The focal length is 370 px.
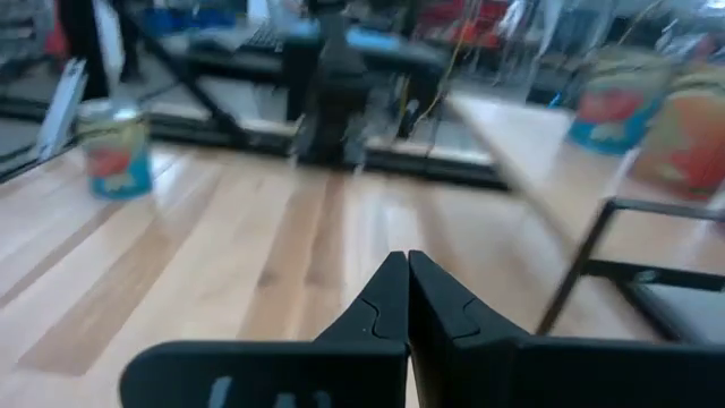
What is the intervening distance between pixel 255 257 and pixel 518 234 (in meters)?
0.354

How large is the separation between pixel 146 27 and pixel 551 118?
1.900ft

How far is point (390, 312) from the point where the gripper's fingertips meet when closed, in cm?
4.2

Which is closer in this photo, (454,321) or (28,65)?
(454,321)

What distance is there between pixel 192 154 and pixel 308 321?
1.259 feet

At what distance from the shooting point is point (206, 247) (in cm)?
38.4

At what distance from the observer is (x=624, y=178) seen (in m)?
0.324

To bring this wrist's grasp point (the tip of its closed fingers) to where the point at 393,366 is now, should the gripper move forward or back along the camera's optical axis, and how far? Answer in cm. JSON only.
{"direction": "back", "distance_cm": 7.5}

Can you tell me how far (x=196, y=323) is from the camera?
299 mm

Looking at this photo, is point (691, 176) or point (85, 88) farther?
point (85, 88)

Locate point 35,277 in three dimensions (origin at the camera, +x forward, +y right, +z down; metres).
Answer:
(0.314, -0.286, 0.062)

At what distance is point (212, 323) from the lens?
0.991 ft

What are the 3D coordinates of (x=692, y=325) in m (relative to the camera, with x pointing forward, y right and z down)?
(0.370, 0.332, 0.122)

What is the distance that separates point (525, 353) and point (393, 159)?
60.6cm

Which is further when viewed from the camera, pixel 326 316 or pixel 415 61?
pixel 415 61

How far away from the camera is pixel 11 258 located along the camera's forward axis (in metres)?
0.328

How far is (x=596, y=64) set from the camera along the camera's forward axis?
1.225 ft

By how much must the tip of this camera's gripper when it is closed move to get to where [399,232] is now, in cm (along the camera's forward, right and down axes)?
(35.9, 3.1, 1.6)

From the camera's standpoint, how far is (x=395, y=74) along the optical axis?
98.8 centimetres

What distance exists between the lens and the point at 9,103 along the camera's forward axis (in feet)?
1.932

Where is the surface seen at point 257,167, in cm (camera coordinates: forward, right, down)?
(57.0, -17.0, -6.0)

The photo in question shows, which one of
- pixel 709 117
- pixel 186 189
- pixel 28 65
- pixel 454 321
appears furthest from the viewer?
pixel 28 65

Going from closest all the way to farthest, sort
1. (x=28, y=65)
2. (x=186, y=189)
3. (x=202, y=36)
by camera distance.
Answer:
(x=186, y=189)
(x=202, y=36)
(x=28, y=65)

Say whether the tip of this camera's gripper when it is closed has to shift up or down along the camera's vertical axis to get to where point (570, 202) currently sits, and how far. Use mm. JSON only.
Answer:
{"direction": "up", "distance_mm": 21}

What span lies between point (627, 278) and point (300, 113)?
92.6 cm

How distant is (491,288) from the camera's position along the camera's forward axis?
1.307 ft

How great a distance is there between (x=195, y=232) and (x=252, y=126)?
33.1 centimetres
